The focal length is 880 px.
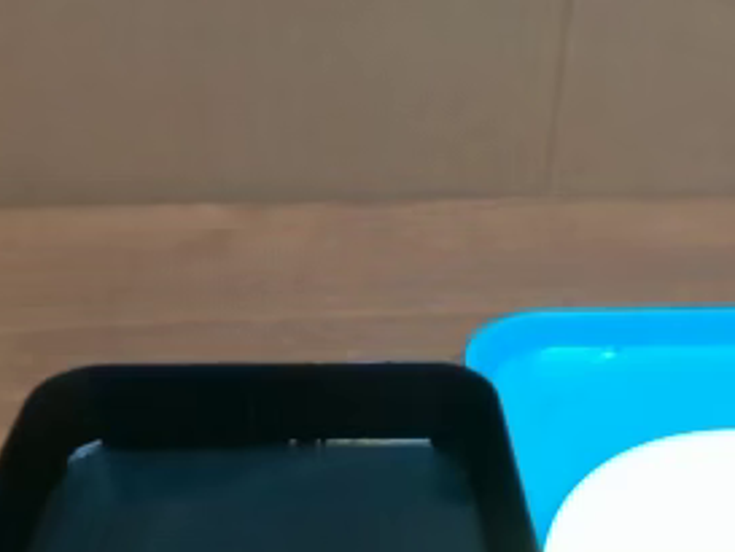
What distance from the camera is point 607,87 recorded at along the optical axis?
23.48 inches

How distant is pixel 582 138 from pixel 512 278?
14.6 centimetres

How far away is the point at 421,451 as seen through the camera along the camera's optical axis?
372 mm

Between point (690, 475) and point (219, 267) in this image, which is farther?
point (219, 267)

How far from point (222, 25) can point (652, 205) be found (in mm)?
315

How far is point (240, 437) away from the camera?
370 mm

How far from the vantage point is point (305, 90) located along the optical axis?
0.59 meters

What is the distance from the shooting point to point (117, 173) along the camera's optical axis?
0.61 m

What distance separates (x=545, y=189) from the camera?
0.63 metres

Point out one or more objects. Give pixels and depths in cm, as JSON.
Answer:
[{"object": "tray", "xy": [650, 364], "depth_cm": 43.5}]

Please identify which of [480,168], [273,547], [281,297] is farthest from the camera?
[480,168]

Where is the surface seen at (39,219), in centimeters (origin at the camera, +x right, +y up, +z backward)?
(-22.7, 3.9, -59.5)

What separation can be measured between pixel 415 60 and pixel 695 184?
0.22 meters

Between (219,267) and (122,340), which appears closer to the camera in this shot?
(122,340)

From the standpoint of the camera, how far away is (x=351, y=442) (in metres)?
0.37

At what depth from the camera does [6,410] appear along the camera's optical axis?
400mm

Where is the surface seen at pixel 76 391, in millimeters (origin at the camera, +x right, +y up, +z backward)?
(-120, -48, -353)

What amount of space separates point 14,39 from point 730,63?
0.47 m
